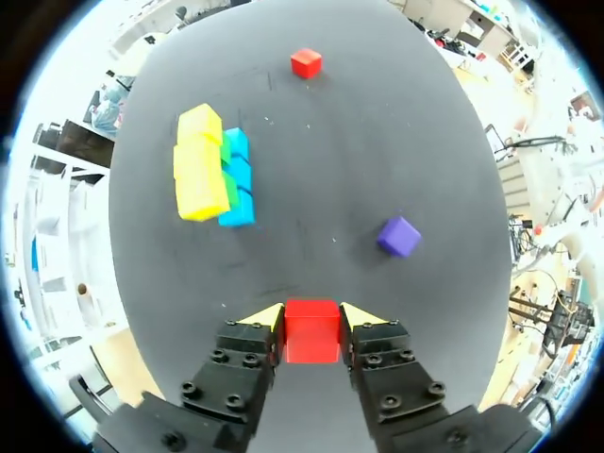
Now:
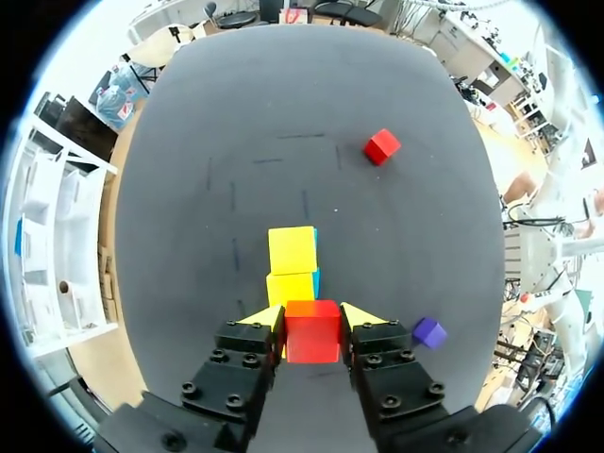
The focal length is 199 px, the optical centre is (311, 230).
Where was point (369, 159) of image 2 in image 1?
[298, 76]
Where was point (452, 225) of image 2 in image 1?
[407, 120]
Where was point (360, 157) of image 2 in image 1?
[290, 76]
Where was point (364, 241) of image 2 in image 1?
[297, 138]
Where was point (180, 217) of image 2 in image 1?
[151, 161]
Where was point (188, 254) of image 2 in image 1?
[154, 186]
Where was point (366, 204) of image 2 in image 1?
[297, 109]
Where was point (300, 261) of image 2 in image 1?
[196, 130]
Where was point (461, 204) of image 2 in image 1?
[417, 102]
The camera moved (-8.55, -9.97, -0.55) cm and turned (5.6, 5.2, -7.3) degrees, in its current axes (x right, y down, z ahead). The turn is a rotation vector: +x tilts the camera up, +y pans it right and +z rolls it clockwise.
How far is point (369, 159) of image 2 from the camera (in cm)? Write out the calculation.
Match in image 1: (298, 76)
Lens distortion: too large to triangulate
Depth by eye ≈ 23.8 cm
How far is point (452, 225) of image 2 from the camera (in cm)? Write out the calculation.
Match in image 1: (407, 120)
Lens distortion: too large to triangulate
Depth by eye ≈ 23.9 cm
